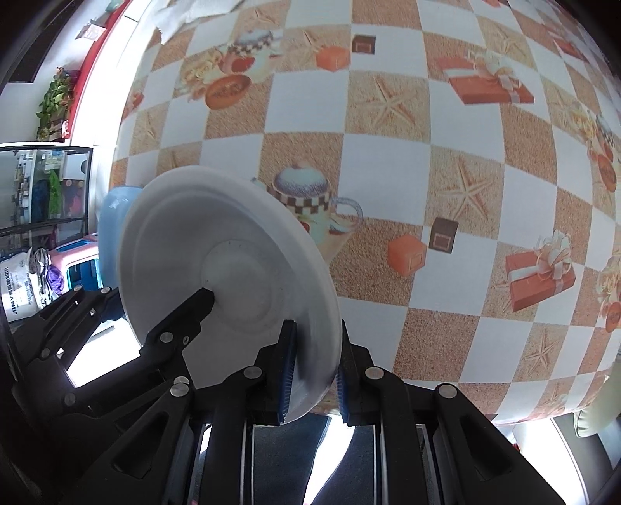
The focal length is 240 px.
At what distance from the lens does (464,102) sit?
0.458ft

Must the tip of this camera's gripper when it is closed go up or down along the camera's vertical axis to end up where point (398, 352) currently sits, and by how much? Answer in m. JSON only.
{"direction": "down", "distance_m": 0.040}

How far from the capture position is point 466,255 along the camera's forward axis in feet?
0.554

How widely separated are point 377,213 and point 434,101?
4.51 inches

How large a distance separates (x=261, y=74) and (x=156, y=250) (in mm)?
192

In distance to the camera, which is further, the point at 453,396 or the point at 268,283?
the point at 268,283

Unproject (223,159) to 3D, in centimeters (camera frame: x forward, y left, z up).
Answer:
(20.6, 8.3, 10.3)

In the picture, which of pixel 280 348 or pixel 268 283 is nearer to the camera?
pixel 280 348

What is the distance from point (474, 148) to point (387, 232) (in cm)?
10.8

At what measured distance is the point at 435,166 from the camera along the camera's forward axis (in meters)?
0.162

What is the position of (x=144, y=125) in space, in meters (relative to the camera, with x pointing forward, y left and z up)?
(0.226, 0.221, 0.188)

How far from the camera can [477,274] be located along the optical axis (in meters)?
0.168

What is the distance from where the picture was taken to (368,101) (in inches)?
6.47

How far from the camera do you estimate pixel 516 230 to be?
150mm

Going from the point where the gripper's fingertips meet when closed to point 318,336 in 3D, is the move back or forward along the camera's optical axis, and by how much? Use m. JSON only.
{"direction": "back", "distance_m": 0.034}

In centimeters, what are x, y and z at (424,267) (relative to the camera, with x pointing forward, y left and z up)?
(17.9, -9.2, -0.1)

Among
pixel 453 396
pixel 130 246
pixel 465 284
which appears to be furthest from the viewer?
pixel 465 284

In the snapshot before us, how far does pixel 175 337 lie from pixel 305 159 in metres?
0.163

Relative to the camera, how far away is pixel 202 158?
0.695 ft

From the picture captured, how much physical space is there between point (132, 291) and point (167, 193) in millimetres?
81

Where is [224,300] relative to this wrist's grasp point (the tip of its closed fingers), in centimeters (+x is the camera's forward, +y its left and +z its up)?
(3.8, 6.3, 1.2)

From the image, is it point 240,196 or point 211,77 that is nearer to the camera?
point 240,196

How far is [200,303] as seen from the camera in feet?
0.481

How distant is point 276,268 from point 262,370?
0.076 metres

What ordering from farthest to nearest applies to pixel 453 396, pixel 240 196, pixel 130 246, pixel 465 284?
pixel 465 284 > pixel 130 246 > pixel 240 196 > pixel 453 396

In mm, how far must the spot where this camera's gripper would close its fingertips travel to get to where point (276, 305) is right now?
37

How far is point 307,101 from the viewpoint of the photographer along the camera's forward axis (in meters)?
0.176
